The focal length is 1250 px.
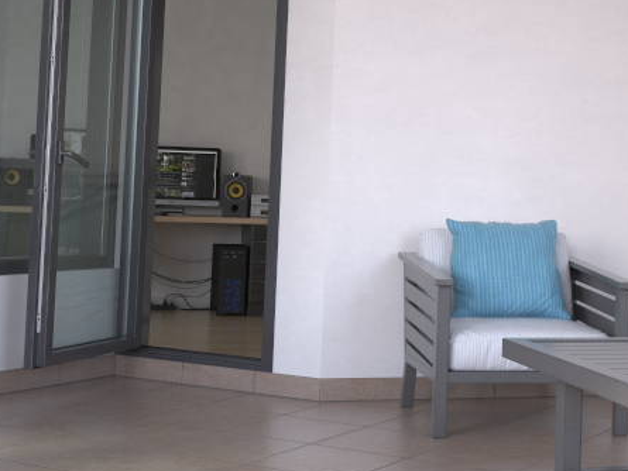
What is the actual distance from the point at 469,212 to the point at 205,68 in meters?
4.99

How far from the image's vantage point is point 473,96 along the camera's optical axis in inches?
220

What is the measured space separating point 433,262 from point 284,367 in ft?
2.72

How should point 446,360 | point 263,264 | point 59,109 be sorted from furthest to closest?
point 263,264, point 59,109, point 446,360

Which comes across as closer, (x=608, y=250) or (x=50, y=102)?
(x=50, y=102)

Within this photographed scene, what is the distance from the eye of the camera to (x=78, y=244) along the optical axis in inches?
221

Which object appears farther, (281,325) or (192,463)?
(281,325)

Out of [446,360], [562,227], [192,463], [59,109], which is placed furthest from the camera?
[562,227]

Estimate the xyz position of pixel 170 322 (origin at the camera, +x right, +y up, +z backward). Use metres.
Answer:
(-1.02, -0.61, -9.28)

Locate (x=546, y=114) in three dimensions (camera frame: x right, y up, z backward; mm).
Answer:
(1064, 549, -5648)

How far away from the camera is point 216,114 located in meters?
10.2

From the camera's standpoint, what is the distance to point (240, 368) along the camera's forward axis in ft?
18.8

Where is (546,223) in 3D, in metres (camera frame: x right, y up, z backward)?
(0.99, 0.05, -5.29)

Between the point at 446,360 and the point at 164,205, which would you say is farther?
the point at 164,205

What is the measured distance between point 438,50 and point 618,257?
4.24 feet

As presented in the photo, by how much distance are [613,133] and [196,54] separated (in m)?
5.09

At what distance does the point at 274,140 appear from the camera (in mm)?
5614

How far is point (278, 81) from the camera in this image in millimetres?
5597

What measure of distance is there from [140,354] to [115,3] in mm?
1630

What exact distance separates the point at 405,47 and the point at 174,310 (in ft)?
16.4

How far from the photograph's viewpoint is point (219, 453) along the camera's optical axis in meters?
4.45

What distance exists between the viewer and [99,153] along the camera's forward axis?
18.7 ft

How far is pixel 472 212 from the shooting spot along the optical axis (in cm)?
560
